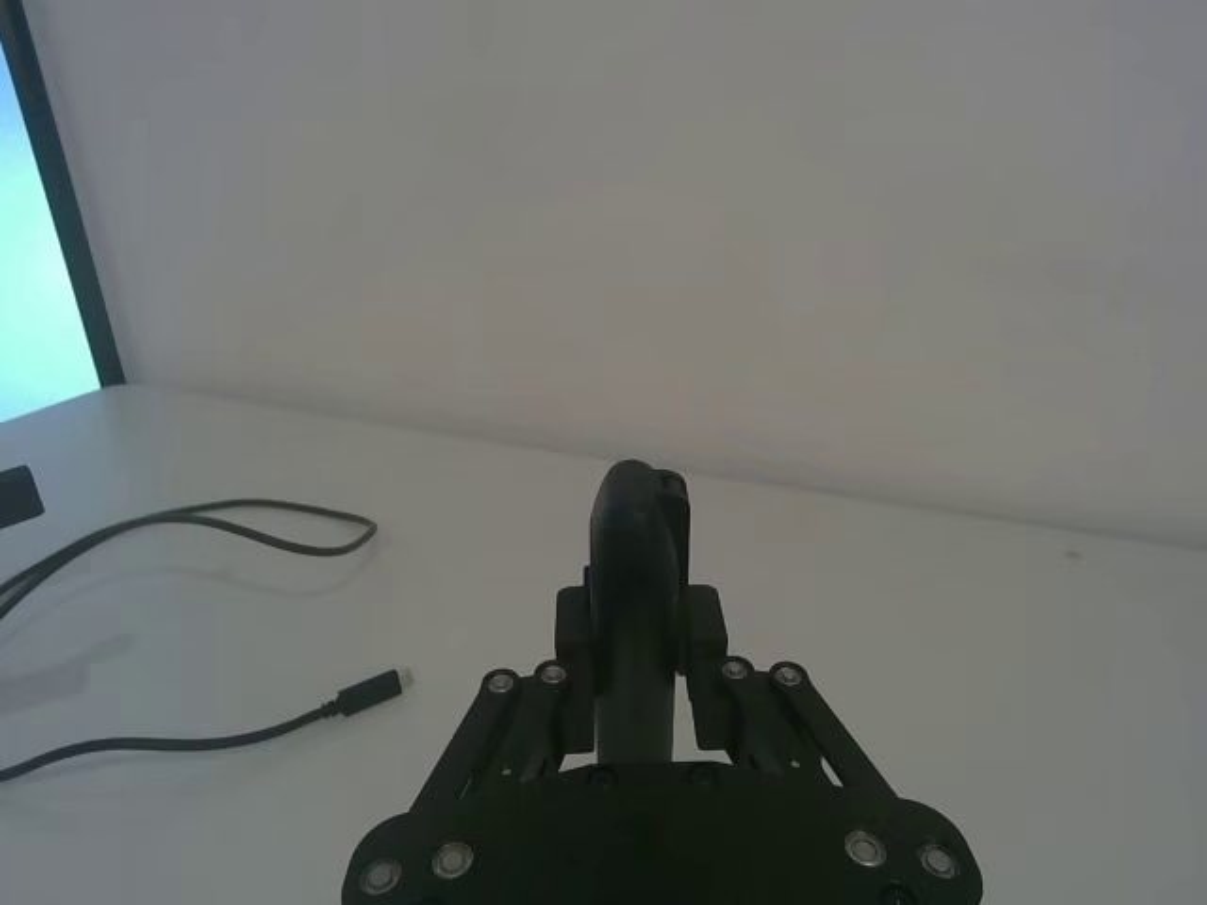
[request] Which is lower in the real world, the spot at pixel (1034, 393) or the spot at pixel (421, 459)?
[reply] the spot at pixel (421, 459)
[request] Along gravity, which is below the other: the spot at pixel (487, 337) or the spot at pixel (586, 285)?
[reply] the spot at pixel (487, 337)
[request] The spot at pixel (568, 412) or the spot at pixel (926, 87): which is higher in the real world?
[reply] the spot at pixel (926, 87)
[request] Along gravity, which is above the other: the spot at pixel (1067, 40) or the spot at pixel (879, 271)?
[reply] the spot at pixel (1067, 40)
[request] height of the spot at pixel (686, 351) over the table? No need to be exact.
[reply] ~92 millimeters
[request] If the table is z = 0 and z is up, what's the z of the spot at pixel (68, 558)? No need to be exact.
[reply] ~0 millimeters
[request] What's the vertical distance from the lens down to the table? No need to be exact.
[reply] ~262 millimeters
